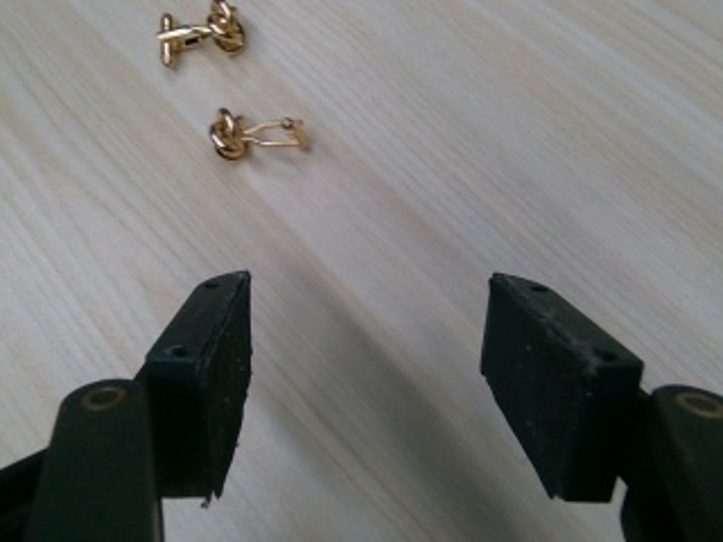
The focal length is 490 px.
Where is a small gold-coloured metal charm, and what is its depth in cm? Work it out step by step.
Pixel: (231, 138)
Opposite edges: (211, 134), (306, 134)
Apparent size = 306 - 211 = 95 px
True size ~ 2.6 cm
Depth = focal length * true size / apparent size = 490 * 2.6 / 95 = 13.4 cm
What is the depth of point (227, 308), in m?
0.084
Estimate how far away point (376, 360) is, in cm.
12.6
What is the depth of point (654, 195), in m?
0.128
